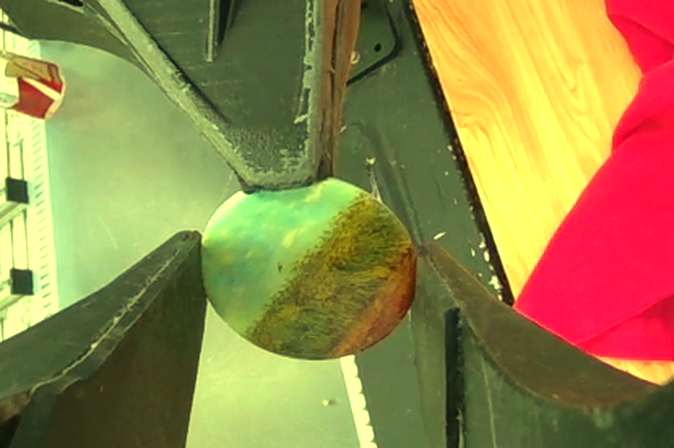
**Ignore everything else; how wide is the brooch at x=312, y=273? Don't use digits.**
Four centimetres

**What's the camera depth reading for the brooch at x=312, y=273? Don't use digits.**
Thirteen centimetres

